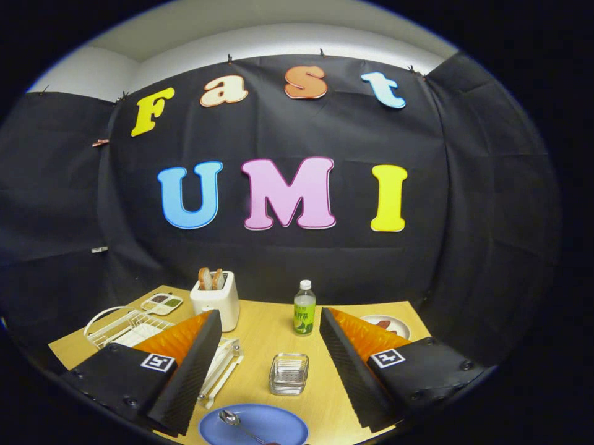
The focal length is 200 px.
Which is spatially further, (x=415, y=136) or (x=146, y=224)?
(x=146, y=224)

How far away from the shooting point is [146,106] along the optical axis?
2.257 feet

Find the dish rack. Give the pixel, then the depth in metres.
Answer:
(126, 327), 0.396 metres

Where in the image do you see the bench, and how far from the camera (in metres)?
[266,321], 0.594 metres

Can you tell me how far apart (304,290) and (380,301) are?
0.501m

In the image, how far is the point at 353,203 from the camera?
2.416 ft

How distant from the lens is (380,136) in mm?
701

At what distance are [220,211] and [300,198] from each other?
1.019 feet

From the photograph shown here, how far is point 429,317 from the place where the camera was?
0.742 m

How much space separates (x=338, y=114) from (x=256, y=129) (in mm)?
334

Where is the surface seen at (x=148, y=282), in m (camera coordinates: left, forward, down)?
(0.753, 0.793, 0.354)

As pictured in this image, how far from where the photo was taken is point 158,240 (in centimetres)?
76.2

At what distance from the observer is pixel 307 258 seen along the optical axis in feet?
2.496

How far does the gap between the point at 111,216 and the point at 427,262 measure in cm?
160.7

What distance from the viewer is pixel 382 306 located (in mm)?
645

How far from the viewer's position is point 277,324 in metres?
0.579

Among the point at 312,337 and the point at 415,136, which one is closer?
the point at 312,337

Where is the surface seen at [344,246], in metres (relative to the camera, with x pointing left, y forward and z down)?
(-0.183, 0.756, 0.105)

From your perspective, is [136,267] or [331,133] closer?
[331,133]
